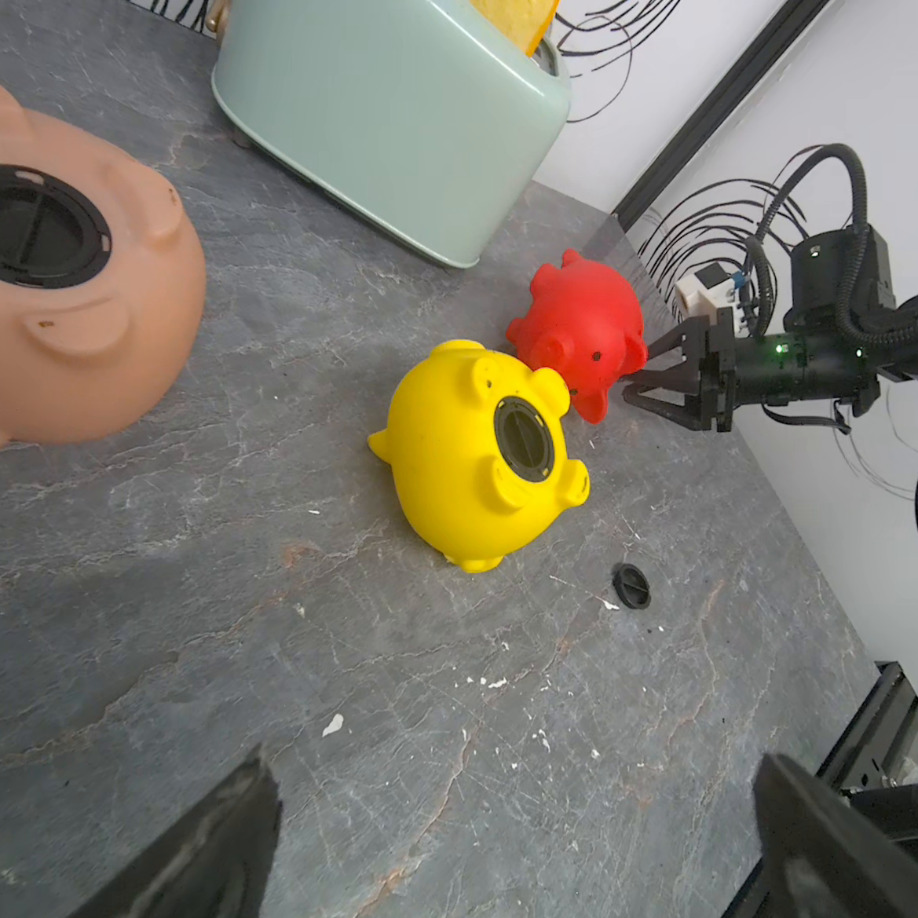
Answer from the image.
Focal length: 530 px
Prompt: In pixel coordinates, is x of the mint-green toaster minus x of the red piggy bank positive or negative?
Response: negative

Prompt: After turning the picture upside down, would the mint-green toaster end up nearer the bottom edge than the red piggy bank?
Response: yes

Prompt: If the two objects switched spots, which would shift right in the camera's view, the mint-green toaster or the red piggy bank?
Response: the mint-green toaster

Prompt: Rejecting the object shown higher in the frame, which of the mint-green toaster or the red piggy bank would be chosen?
Response: the red piggy bank

